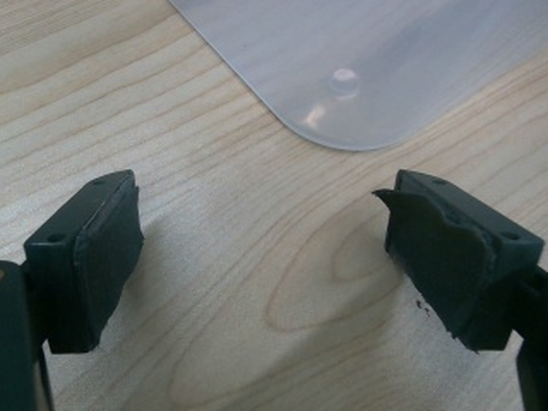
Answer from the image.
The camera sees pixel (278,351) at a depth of 3.8 inches.
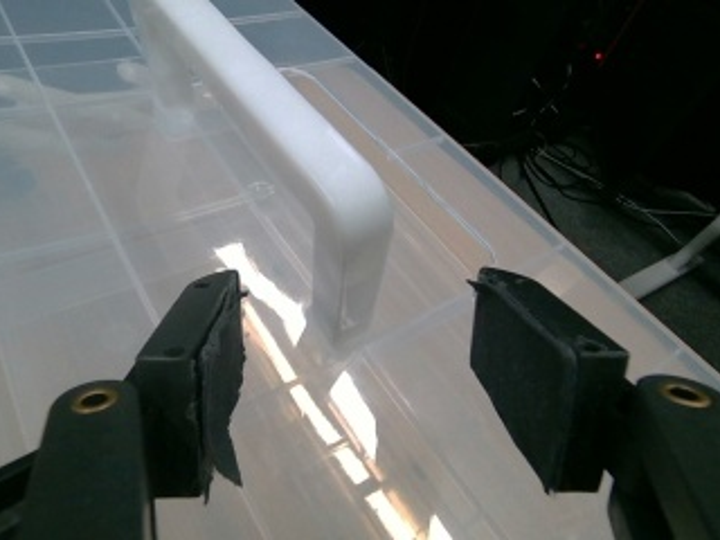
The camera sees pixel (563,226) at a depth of 63.9 inches.
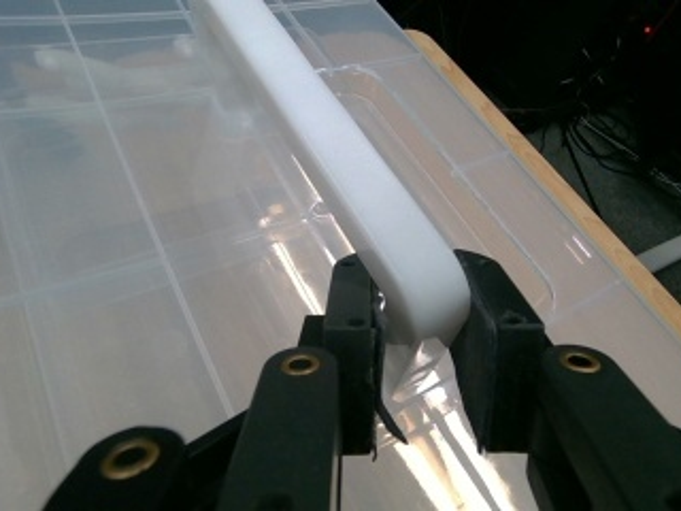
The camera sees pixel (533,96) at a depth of 60.6 inches.
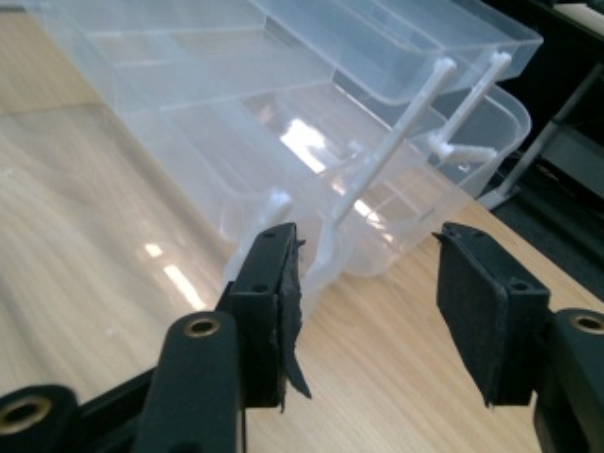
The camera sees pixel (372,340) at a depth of 11.8 inches.
